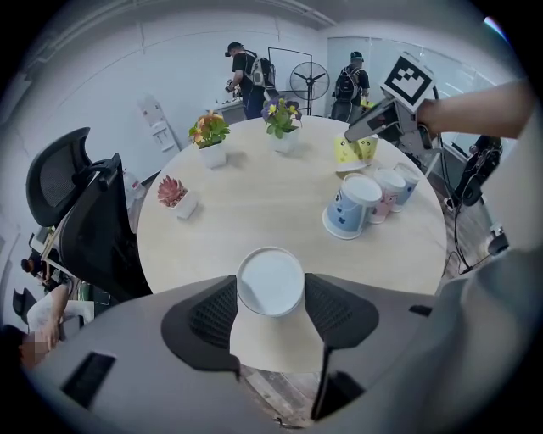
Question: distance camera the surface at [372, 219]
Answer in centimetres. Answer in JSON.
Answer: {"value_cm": 19.4}

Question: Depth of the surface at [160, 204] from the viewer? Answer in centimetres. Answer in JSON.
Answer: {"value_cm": 28.0}

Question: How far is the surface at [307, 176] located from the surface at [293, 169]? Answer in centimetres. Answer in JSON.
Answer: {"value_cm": 4.2}

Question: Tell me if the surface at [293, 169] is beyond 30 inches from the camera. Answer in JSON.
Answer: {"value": false}

